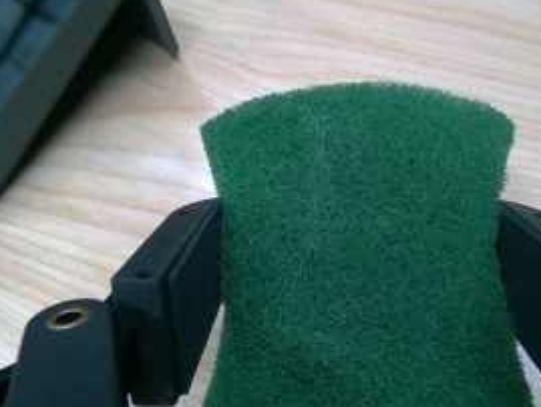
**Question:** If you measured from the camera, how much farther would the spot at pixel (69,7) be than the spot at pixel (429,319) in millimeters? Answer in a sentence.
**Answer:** I'd say 67 millimeters.

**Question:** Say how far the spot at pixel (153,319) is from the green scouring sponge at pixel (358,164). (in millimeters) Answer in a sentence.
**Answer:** The distance is about 47 millimeters.

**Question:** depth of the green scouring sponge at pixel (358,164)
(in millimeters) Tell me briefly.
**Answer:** 86 millimeters.

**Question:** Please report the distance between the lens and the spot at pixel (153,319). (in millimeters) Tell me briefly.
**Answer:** 70 millimeters.

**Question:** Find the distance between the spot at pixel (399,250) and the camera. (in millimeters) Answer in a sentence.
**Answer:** The depth is 80 millimeters.

